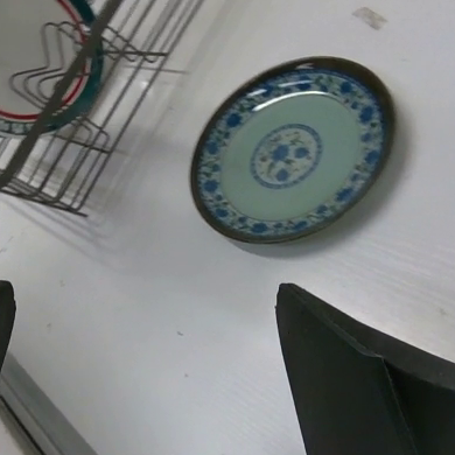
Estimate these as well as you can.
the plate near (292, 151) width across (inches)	6
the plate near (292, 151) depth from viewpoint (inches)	13
